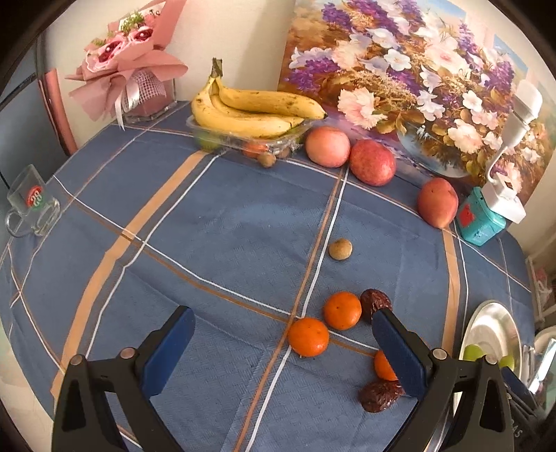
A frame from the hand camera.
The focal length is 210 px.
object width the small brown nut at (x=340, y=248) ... 29 millimeters.
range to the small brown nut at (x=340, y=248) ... 230 millimeters.
